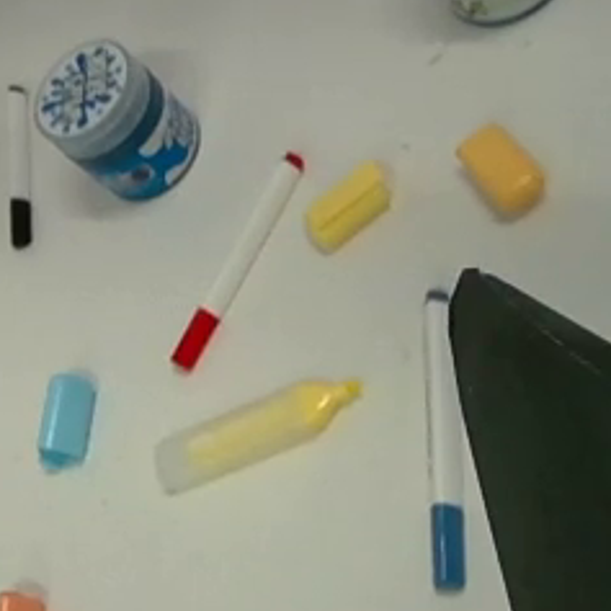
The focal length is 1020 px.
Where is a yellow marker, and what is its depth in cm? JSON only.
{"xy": [300, 411], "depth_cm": 44.7}
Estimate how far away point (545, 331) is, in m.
0.115
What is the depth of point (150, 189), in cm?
56.1
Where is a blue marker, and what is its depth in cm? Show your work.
Position in the image: (455, 509)
Edges: (440, 292), (450, 591)
Span in pixels = sqrt((450 - 440)^2 + (591 - 292)^2) = 299 px
Physical span ≈ 12.2 cm
Distance from the camera = focal length * physical span / span in pixels = 1020 * 12.2 / 299 = 41.6 cm
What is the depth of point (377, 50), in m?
0.537
